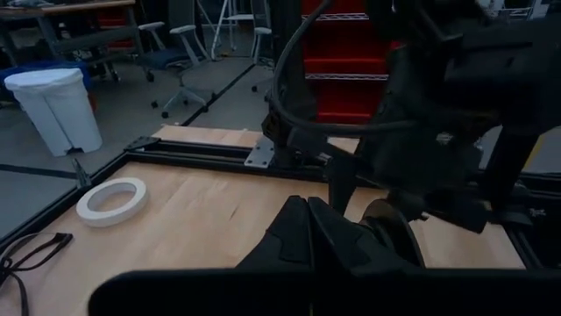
How far is the spot at pixel (x=224, y=98) from where the picture was taken (cm)? Roughly is fine. 311 centimetres.
How far is the spot at pixel (x=424, y=226) from where the picture was taken (cm)? Roughly is fine. 44 centimetres.
How far is the spot at pixel (x=366, y=197) from where the picture was taken (cm)? Roughly is fine. 50 centimetres.
How far is the spot at pixel (x=111, y=126) from where the picture was taken (cm)? Roughly is fine. 264 centimetres.
